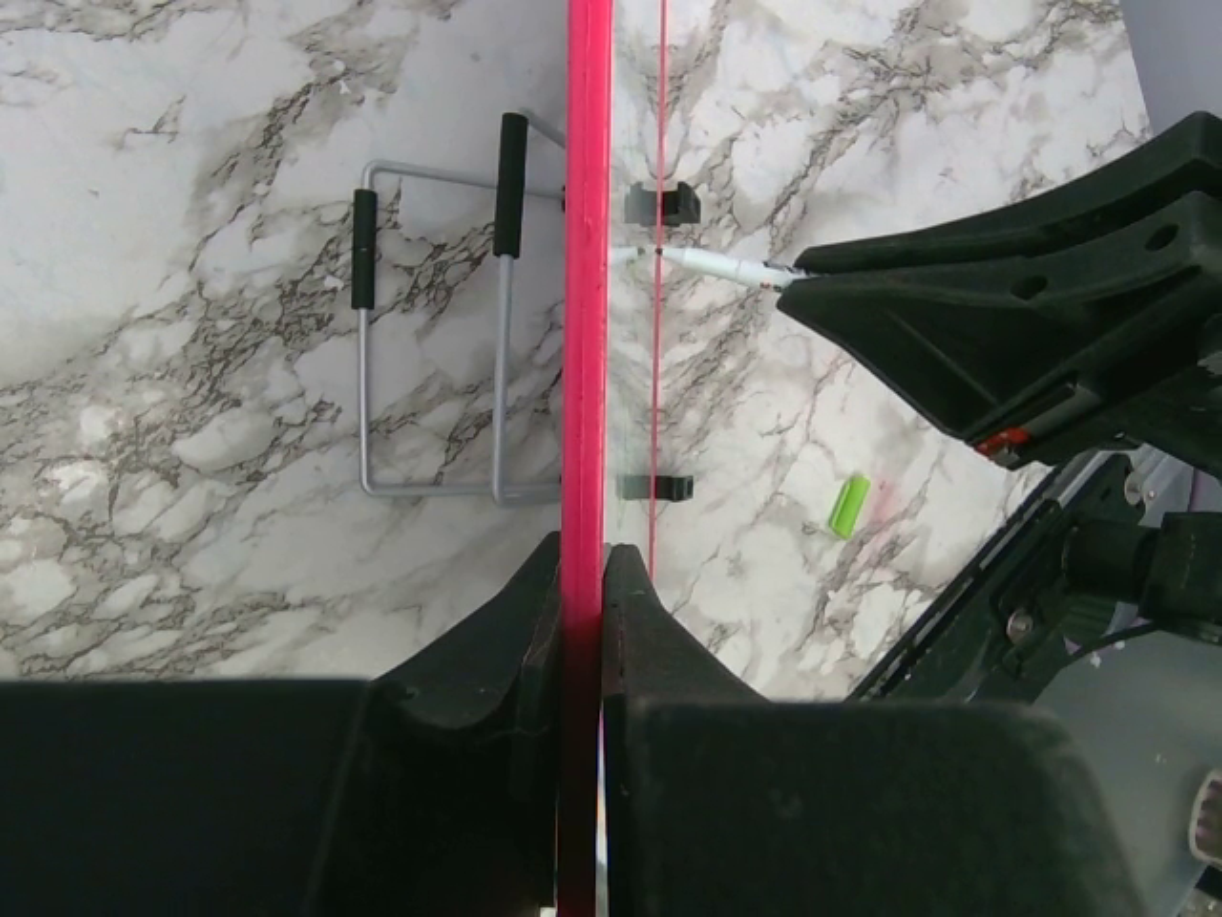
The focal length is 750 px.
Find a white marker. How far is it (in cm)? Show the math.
Location: (760, 276)
Edges: (661, 254), (794, 282)
Size in pixels = √((794 - 661)² + (282 - 254)²) = 136 px
Real size ≈ 5.0 cm
Depth = focal length · real size / size in pixels = 750 · 5.0 / 136 = 27.6 cm
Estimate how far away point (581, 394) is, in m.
0.104
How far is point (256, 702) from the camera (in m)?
0.034
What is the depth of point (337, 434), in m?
0.345
